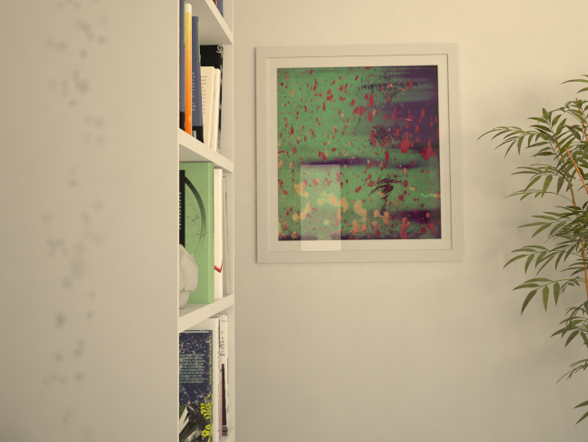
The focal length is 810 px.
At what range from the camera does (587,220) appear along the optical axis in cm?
271

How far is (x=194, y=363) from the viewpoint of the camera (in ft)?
6.31

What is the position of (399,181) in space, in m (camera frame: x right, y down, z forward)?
(0.42, -0.16, 3.21)

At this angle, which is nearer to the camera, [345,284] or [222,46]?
[222,46]

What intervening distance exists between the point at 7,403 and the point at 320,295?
1.82 meters

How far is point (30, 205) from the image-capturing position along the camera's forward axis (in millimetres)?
1534

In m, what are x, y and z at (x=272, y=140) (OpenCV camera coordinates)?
(-0.09, -0.33, 3.25)

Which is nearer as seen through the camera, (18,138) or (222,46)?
(18,138)

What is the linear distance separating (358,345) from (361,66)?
112 centimetres

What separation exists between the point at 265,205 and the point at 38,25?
1.77m

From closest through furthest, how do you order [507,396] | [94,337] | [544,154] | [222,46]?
[94,337] < [222,46] < [544,154] < [507,396]

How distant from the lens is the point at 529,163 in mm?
3184

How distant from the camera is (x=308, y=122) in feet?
10.6

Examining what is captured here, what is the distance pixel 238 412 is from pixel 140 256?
1.87 meters

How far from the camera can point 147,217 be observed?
1517mm

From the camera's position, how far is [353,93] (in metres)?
3.23

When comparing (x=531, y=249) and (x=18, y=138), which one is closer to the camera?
(x=18, y=138)

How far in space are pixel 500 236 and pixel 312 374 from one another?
93 centimetres

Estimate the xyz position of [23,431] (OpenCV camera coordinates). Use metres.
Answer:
(-0.50, 0.39, 1.52)

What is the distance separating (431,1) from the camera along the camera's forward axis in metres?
3.23

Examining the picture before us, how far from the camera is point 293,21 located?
3.27 meters

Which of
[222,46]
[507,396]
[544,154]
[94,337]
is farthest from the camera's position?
[507,396]

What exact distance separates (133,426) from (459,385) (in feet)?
6.37
